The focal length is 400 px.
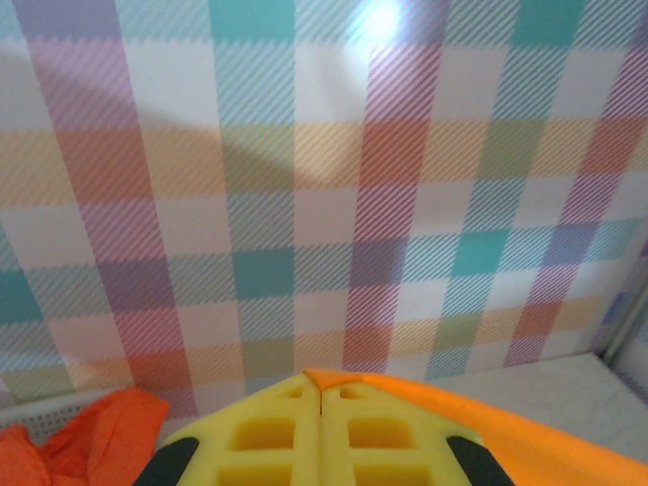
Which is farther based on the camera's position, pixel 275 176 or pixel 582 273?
pixel 582 273

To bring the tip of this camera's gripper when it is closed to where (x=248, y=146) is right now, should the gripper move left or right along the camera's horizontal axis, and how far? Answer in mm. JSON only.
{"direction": "left", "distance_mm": 85}

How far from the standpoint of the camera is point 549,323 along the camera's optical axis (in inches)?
31.04

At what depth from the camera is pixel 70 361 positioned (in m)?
0.592

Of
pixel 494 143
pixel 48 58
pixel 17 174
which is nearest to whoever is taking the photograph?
pixel 48 58

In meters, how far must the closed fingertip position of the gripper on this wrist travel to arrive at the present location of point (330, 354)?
0.629

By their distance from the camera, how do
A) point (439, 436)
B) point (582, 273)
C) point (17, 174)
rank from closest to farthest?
point (439, 436) < point (17, 174) < point (582, 273)

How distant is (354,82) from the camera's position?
1.524ft

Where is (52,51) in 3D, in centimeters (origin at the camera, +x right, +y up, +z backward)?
(-26.2, 19.0, -38.8)

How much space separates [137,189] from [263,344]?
1.047 ft

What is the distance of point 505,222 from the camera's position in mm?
626

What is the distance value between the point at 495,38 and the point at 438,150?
144 millimetres

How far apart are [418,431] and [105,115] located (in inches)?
18.54

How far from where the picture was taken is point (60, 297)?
0.532 meters

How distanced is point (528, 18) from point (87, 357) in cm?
75.3

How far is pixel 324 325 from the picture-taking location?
66.1cm

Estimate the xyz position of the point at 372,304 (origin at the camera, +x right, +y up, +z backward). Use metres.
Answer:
(0.089, -0.099, -0.658)

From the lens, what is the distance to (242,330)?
2.066ft

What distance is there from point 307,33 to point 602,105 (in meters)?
0.430

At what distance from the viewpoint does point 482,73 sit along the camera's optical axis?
49.1 centimetres

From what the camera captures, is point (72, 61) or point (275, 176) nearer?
point (72, 61)

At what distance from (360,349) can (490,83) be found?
46.7 centimetres

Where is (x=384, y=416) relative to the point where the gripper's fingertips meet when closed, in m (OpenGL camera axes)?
(0.011, 0.005, 0.022)

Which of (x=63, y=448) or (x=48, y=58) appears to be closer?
(x=48, y=58)

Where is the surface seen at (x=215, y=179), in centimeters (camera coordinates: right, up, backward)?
(-12.7, 8.0, -49.1)

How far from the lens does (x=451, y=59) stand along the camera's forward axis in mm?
473

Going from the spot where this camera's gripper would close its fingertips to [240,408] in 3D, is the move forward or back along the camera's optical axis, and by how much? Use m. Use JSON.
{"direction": "back", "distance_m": 0.020}
